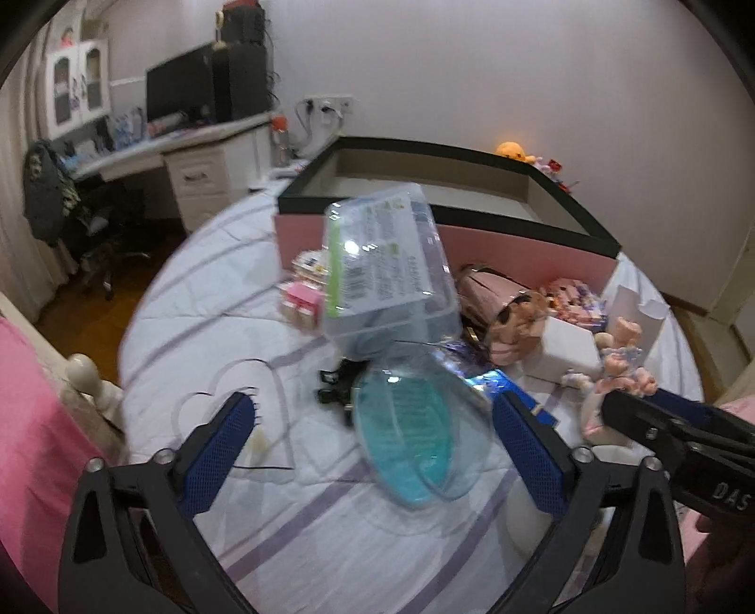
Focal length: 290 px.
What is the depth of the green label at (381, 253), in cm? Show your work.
Real span ≈ 4.5 cm
Edges: (329, 264), (421, 246)
Span in the image = √((421 − 329)² + (264 − 246)²) = 94 px
Depth = focal length × real span / span in the image = 290 × 4.5 / 94 = 13.9 cm
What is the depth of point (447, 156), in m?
0.354
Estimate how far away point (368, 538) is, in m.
0.091
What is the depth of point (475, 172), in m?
0.362
